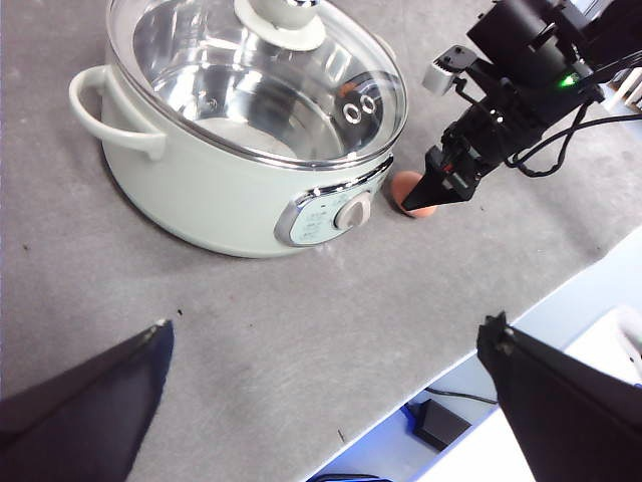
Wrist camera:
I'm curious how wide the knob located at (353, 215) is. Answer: About 3.3 centimetres.
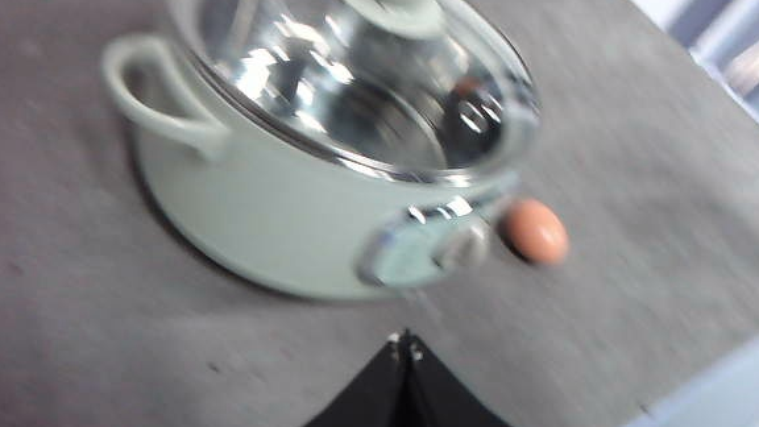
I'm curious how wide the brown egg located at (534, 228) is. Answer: About 4.4 centimetres.
